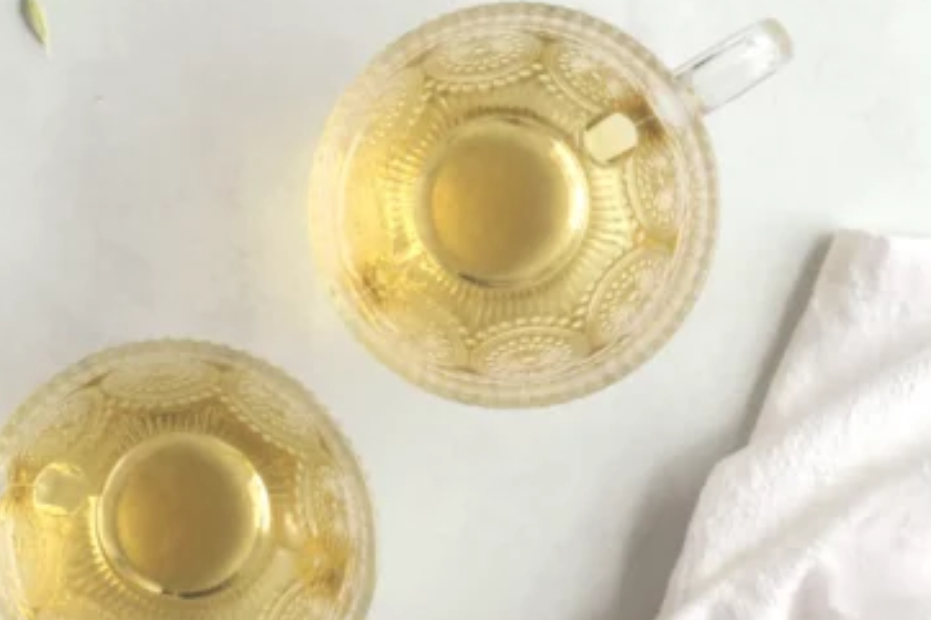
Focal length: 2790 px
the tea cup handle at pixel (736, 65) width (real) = 0.5 inches.
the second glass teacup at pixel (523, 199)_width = 3.6 inches.
